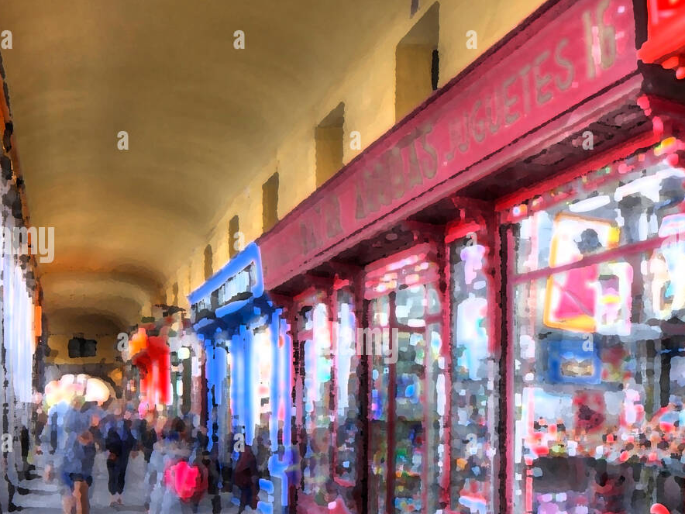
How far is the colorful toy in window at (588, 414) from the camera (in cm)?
591.0
